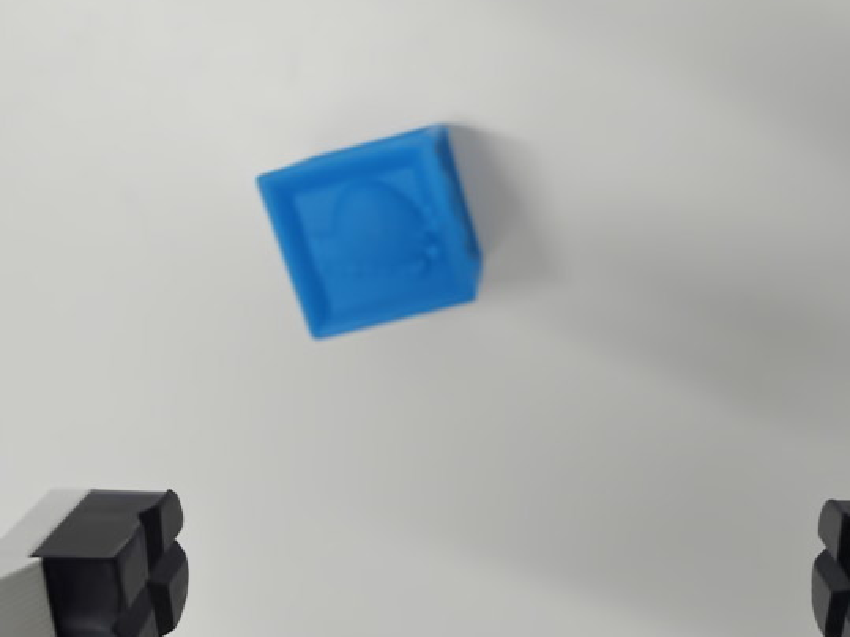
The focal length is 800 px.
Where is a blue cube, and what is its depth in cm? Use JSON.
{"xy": [369, 218], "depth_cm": 24.8}
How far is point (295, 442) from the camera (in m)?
0.320
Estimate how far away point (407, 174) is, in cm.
24.4
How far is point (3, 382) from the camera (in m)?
0.315
